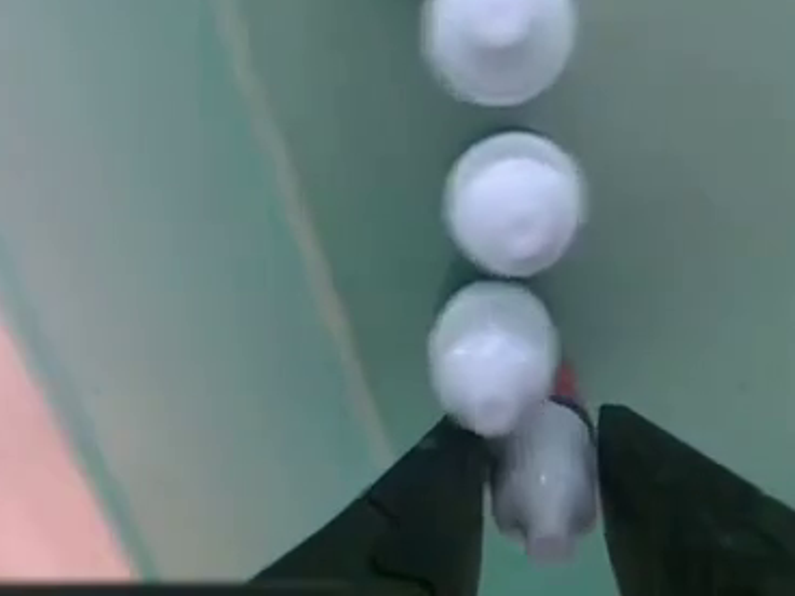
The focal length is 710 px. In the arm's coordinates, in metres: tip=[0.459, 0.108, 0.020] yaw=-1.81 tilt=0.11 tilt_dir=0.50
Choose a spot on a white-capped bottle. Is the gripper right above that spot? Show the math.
White-capped bottle: at (491, 337)
Going straight down, the gripper lands at: (539, 455)
Gap right in the picture: about -0.007 m
Gap up in the picture: about 0.020 m
Picture right, in the arm's axes = (cos(yaw), sin(yaw)) = (cos(-1.81), sin(-1.81)) = (-0.237, -0.972)
Picture up, in the arm's axes = (-sin(yaw), cos(yaw)) = (0.972, -0.237)
Move = gap right * picture right + gap up * picture up = -0.007 * (-0.237, -0.972) + 0.020 * (0.972, -0.237) = (0.021, 0.002) m
Target = tip + move = (0.459, 0.108) + (0.021, 0.002) = (0.480, 0.110) m
Distance to move = sqrt(0.021^2 + 0.002^2) = 0.021 m
Lined up (within 0.02 m)? 0.021 >= 0.02, so no
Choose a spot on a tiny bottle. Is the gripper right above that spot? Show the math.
Tiny bottle: at (545, 499)
Going straight down, the gripper lands at: (539, 455)
Gap right in the picture: about 0.002 m
Gap up in the picture: about -0.003 m
Picture right, in the arm's axes = (cos(yaw), sin(yaw)) = (cos(-1.81), sin(-1.81)) = (-0.237, -0.972)
Picture up, in the arm's axes = (-sin(yaw), cos(yaw)) = (0.972, -0.237)
Move = gap right * picture right + gap up * picture up = 0.002 * (-0.237, -0.972) + (-0.003) * (0.972, -0.237) = (-0.003, -0.001) m
Target = tip + move = (0.459, 0.108) + (-0.003, -0.001) = (0.456, 0.107) m
Distance to move = sqrt((-0.003)^2 + (-0.001)^2) = 0.003 m
Lined up (within 0.02 m)? 0.003 < 0.02, so yes
